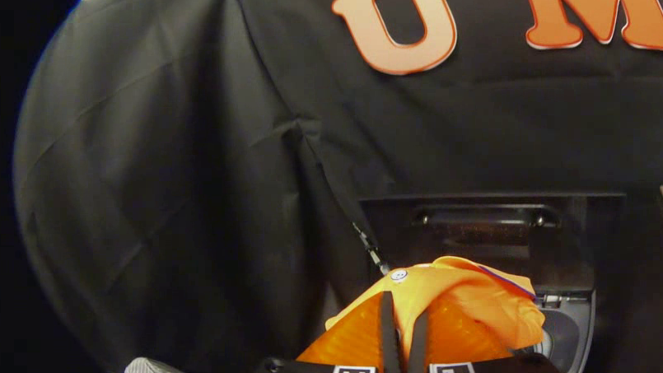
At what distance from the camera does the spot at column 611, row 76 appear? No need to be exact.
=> 25 cm
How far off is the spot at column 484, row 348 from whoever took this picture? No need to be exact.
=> 7 cm
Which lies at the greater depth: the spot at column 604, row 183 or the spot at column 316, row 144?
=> the spot at column 316, row 144
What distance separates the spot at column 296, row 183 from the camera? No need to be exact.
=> 89 cm
